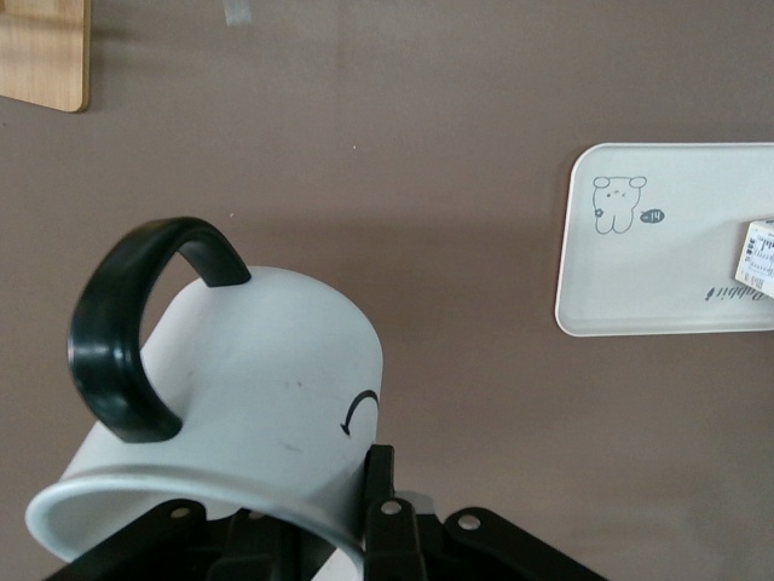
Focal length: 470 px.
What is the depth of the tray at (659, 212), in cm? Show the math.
Actual span ≈ 22.3 cm
Edge pixels: (663, 144), (665, 332)
Span in pixels = sqrt((665 - 663)^2 + (332 - 144)^2) = 188 px
Distance from the camera = focal length * actual span / span in pixels = 470 * 22.3 / 188 = 55.8 cm
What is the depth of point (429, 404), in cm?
58.2
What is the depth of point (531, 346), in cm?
56.4
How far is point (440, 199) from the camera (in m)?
0.497
